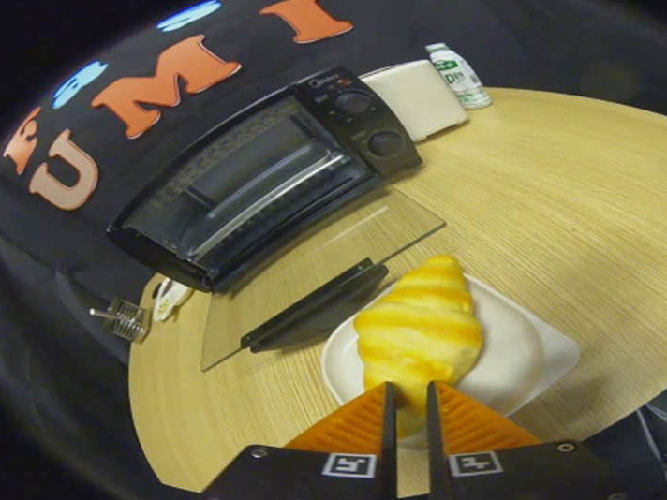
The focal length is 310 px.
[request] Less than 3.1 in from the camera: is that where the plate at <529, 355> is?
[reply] no
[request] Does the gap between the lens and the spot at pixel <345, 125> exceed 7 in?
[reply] yes
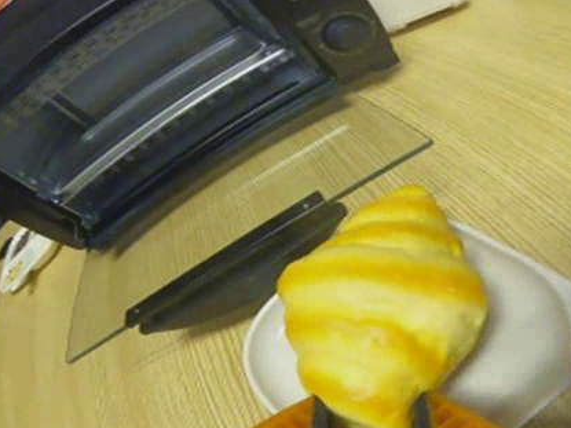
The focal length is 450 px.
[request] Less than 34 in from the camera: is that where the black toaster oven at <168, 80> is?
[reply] yes
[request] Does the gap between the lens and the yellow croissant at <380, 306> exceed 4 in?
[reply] yes
